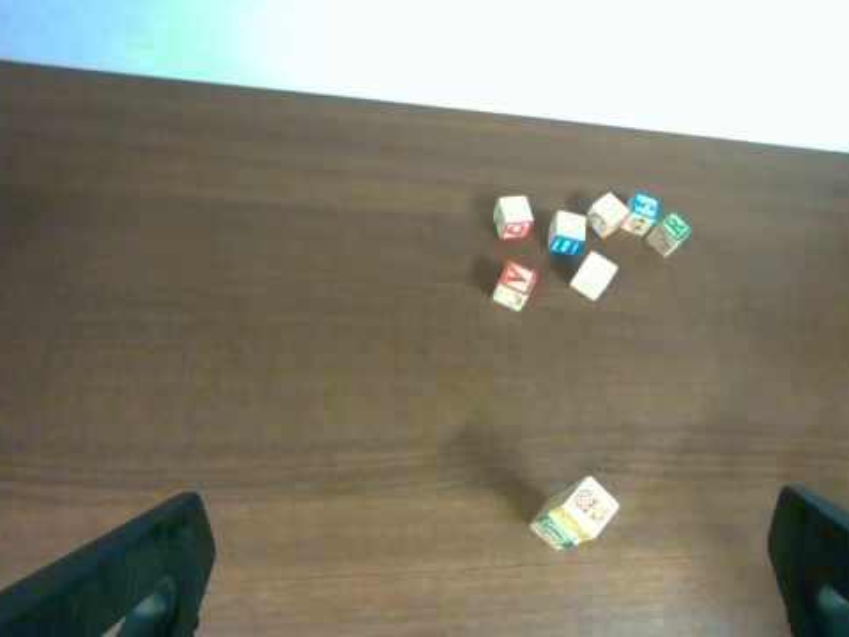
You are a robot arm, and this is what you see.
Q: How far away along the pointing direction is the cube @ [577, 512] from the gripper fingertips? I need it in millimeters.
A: 224 millimeters.
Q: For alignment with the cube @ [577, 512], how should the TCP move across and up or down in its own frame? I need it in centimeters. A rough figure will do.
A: 6 centimeters right, 22 centimeters down.
